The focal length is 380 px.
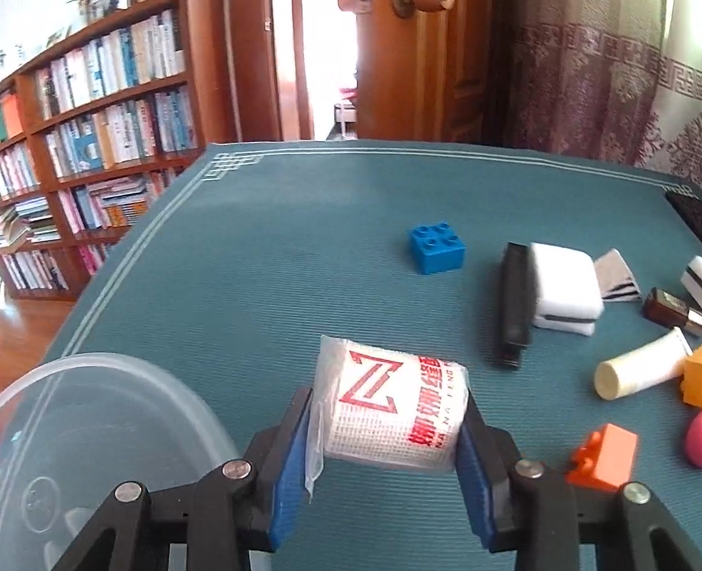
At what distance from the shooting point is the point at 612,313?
0.733 ft

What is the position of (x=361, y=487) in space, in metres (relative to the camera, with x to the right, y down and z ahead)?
(0.003, 0.093, 0.155)

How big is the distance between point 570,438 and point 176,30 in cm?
120.6

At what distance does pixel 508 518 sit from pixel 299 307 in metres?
0.201

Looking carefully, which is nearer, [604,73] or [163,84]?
[604,73]

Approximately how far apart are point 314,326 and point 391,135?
42.0 cm

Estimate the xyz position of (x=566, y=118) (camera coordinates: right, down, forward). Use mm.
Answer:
(353, -286, 509)

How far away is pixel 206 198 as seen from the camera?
383 millimetres

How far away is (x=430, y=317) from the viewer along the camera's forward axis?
0.234 meters

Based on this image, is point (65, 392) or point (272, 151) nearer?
point (65, 392)

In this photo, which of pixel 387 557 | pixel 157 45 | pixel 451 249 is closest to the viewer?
pixel 387 557

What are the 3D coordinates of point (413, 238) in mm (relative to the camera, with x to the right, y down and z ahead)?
(45, -34, 266)

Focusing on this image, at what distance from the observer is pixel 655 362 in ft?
0.550

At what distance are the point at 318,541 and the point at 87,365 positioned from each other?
6.12 inches

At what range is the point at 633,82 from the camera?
386 millimetres

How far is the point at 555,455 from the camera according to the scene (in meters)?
0.155

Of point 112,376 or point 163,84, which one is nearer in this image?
point 112,376

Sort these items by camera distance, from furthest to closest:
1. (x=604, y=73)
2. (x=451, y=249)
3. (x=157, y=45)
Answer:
1. (x=157, y=45)
2. (x=604, y=73)
3. (x=451, y=249)

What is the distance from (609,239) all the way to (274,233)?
313 mm

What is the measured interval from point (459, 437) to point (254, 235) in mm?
269

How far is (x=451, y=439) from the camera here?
92 mm

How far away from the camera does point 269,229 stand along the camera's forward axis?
1.064 feet

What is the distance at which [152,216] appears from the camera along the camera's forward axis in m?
0.366
